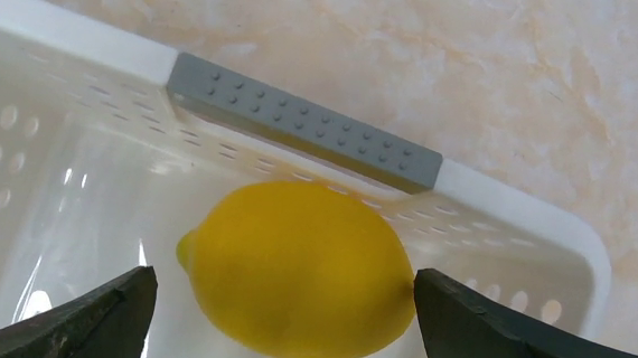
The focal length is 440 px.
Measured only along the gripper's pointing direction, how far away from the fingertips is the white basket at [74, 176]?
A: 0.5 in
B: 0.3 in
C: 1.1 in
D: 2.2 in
D
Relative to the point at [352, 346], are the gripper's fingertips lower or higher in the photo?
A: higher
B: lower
A
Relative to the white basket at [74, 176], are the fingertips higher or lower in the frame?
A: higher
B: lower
B
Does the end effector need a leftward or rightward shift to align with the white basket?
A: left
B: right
A
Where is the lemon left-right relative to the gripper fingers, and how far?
right 0.2 in
